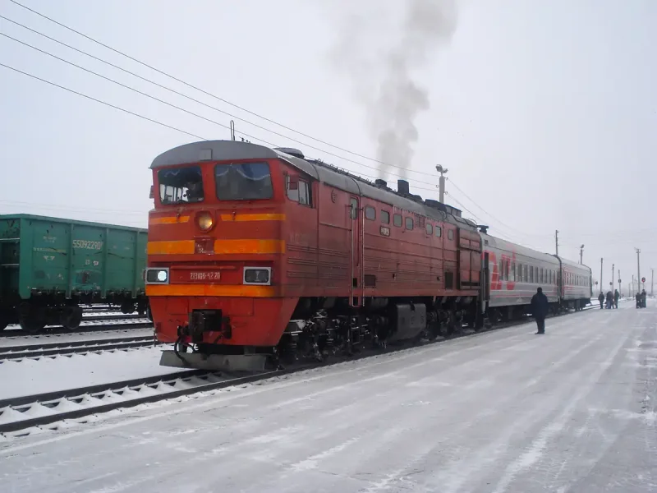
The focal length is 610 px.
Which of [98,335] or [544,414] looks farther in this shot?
[98,335]

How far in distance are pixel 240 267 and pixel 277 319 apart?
101 cm

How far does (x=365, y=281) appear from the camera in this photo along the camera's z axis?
12430 millimetres

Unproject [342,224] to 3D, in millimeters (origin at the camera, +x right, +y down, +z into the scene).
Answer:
(261, -418, 11680)

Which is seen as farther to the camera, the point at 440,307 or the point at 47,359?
the point at 440,307

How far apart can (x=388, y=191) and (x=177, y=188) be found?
585cm

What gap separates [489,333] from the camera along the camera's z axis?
20.1 meters

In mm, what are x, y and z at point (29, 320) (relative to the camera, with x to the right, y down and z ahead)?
(-8868, 2208, 18047)

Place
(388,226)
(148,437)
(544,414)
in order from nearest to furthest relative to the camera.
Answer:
(148,437), (544,414), (388,226)

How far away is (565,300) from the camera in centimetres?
4128

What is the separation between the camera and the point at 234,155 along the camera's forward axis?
396 inches

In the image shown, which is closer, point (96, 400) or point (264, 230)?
point (96, 400)

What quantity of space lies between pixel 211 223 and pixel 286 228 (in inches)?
49.2

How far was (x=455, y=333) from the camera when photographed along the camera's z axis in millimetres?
19875

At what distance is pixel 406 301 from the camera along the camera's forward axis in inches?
607

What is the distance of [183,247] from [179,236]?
0.23 metres

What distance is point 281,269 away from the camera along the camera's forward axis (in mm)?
9547

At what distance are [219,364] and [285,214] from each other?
8.47 feet

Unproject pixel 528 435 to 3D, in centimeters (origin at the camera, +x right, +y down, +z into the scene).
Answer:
(213, 202, 648)

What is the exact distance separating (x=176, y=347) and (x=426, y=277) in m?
8.08

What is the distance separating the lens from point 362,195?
1252cm

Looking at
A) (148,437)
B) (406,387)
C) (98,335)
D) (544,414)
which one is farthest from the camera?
(98,335)

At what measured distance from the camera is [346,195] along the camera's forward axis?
11.9 meters
